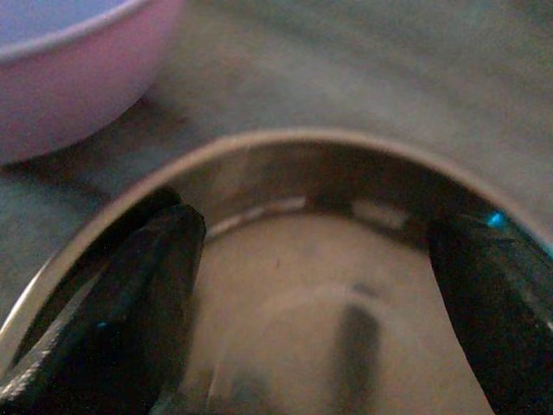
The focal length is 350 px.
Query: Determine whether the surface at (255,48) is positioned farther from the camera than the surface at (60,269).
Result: yes
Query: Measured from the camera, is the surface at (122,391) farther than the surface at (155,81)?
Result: no
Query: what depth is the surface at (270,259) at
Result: 11.6 cm
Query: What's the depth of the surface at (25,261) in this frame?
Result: 9.4 cm
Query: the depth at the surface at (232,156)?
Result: 10.9 cm
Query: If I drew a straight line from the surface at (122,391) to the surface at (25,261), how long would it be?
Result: 5.6 cm
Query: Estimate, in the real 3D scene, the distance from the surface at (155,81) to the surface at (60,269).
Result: 8.3 cm
